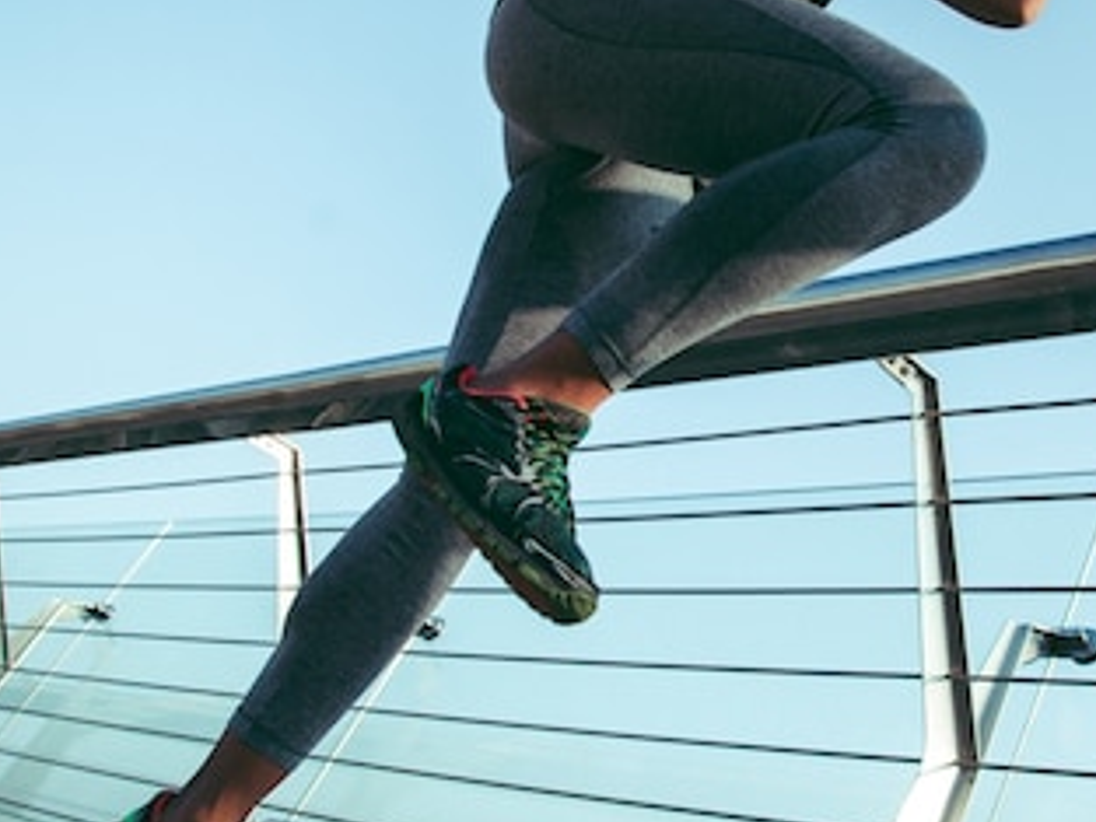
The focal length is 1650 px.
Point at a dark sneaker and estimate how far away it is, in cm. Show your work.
Location: (505, 484)
Edges: (435, 376), (586, 617)
Size in the image = sqrt((586 - 435)^2 + (617 - 376)^2) = 284 px
Physical size ≈ 23.4 cm
Depth = focal length * physical size / size in the image = 1650 * 23.4 / 284 = 136.0 cm
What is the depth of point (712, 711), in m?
2.09
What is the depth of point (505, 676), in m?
2.36
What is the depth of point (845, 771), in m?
1.89
